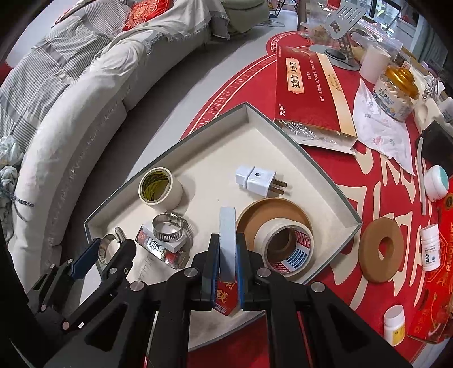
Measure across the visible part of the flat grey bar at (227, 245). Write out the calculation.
Real size ≈ 4.8 cm
Opposite edges: (227, 206), (227, 282)
Size in pixels = 282 - 206 = 76 px
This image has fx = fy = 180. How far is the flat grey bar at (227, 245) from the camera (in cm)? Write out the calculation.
Depth = focal length × real size / size in pixels = 180 × 4.8 / 76 = 11.4 cm
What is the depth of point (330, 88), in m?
0.223
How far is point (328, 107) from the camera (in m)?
0.209
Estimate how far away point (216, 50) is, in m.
1.074
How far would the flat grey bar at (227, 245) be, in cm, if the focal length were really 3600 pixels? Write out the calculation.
Depth = focal length × real size / size in pixels = 3600 × 4.8 / 76 = 227.4 cm
